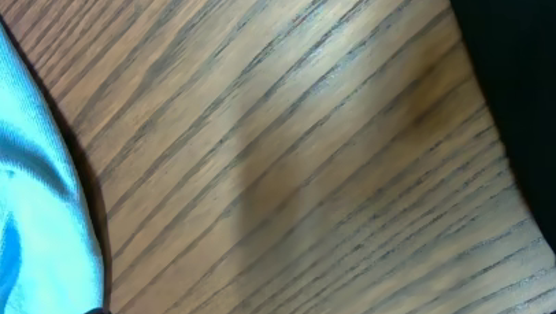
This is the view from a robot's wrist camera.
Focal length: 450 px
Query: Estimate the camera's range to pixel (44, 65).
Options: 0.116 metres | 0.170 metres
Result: 0.170 metres
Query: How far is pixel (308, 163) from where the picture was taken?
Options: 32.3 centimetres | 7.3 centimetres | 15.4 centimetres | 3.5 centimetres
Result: 15.4 centimetres
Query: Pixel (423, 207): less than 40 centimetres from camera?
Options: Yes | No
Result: Yes
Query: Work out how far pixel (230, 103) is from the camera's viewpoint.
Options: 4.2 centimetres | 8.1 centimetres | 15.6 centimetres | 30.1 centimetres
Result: 15.6 centimetres
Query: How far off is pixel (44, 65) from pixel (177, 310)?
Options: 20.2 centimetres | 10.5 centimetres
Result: 10.5 centimetres
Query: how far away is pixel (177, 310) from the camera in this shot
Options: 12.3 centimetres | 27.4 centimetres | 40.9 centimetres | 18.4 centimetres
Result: 18.4 centimetres
